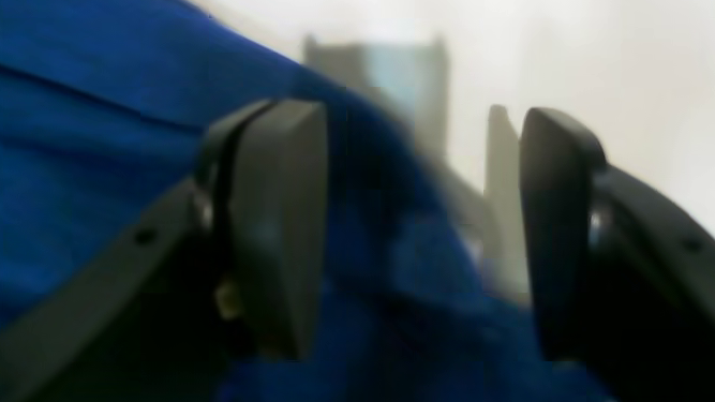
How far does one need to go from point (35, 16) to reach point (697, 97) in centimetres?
14.7

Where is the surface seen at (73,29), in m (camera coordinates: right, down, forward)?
(-0.058, -0.036, 0.128)

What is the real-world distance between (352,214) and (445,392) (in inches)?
2.01

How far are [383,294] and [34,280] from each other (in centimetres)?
8.1

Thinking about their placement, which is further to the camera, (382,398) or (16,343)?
(382,398)

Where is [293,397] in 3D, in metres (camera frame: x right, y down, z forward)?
(-0.016, 0.049, 0.150)

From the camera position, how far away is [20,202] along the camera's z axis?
0.141m

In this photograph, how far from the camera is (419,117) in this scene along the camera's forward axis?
0.139 meters

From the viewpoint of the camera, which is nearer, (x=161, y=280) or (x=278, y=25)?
(x=161, y=280)

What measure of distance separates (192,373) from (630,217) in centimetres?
6.7

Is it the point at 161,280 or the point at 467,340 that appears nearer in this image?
the point at 161,280

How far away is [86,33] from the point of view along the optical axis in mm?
128

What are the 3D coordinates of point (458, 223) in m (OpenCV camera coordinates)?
(0.024, 0.005, 0.138)

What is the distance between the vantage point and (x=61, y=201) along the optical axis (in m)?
0.141

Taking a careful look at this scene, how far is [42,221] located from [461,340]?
0.101 meters

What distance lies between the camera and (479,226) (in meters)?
0.139

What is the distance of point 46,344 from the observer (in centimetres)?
6.6

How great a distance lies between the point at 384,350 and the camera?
0.476 feet

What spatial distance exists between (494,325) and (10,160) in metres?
0.117

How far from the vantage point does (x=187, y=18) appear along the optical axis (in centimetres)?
13.0

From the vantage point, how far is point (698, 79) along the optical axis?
0.429 feet
